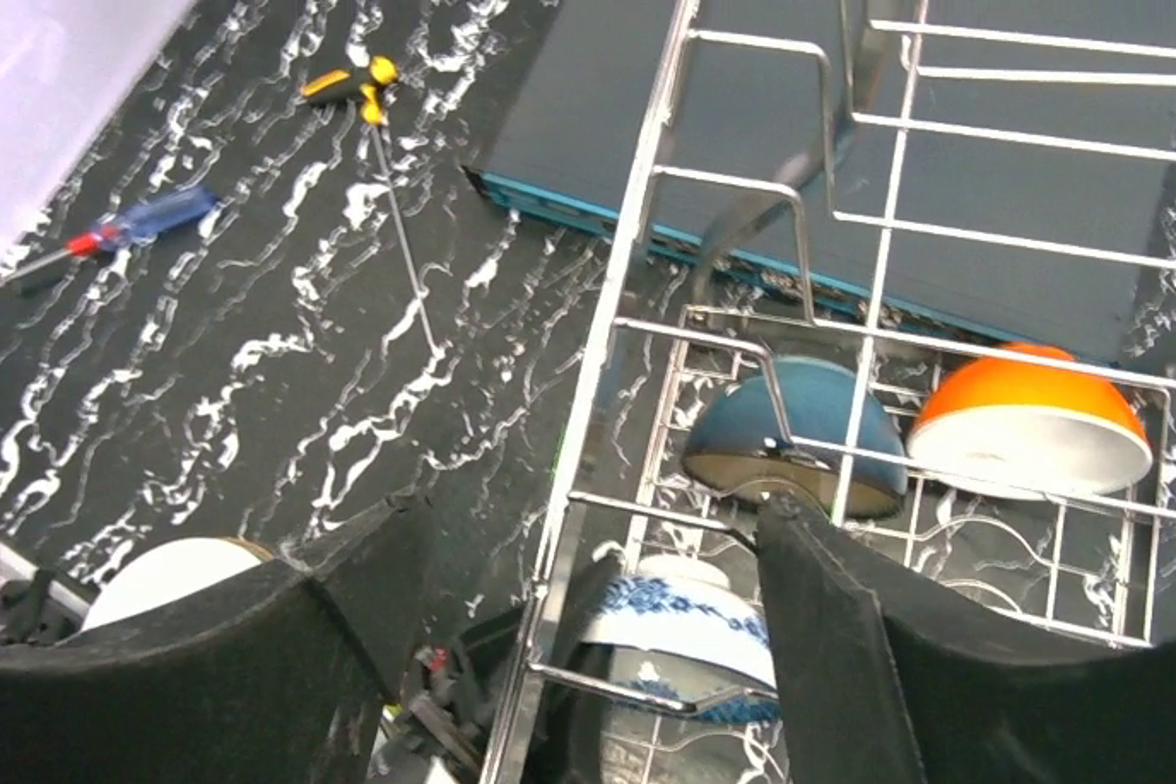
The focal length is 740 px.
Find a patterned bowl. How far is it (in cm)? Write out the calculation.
Location: (684, 631)
Opposite edges: (668, 556), (684, 698)
Size in pixels = √((684 - 668)² + (698 - 556)²) = 143 px
True size ≈ 6.4 cm
Distance from the camera = focal length · true size / size in pixels = 740 · 6.4 / 143 = 33.1 cm
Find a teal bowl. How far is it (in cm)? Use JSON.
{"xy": [740, 460], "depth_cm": 38.3}
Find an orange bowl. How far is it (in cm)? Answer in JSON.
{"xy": [1033, 417], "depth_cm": 38.1}
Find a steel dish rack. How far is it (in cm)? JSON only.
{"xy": [1046, 564], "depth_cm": 47.3}
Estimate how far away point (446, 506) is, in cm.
52.6
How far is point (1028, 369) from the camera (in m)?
0.388
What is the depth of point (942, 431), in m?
0.412
